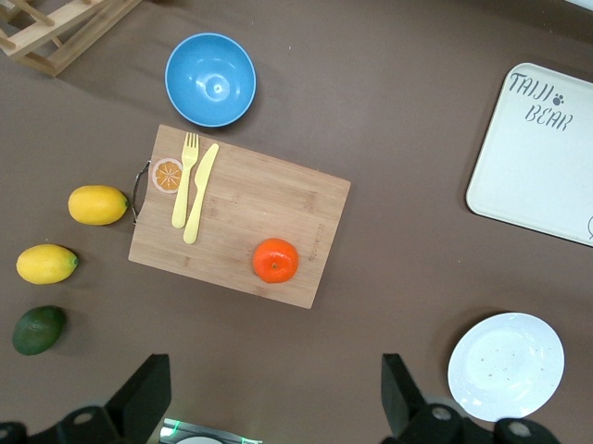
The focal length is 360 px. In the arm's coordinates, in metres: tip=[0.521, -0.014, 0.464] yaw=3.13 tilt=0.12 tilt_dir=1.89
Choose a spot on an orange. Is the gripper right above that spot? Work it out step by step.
Orange: pixel (274, 256)
Spot straight below the gripper: (283, 209)
Offset right in the image ≈ -0.014 m
Offset up in the image ≈ -0.066 m
Image right, in the arm's axes = (cos(yaw), sin(yaw)) = (cos(3.13), sin(3.13)) = (-1.000, 0.012)
Image up, in the arm's axes = (-sin(yaw), cos(yaw)) = (-0.012, -1.000)
Move = offset right × image right + offset up × image up = -0.014 × (-1.000, 0.012) + (-0.066) × (-0.012, -1.000) = (0.015, 0.066) m
Goal = tip + move = (0.521, -0.014) + (0.015, 0.066) = (0.536, 0.052) m
Distance to move = √(0.015² + 0.066²) = 0.068 m
Lined up (within 0.02 m)? 0.068 ≥ 0.02, so no
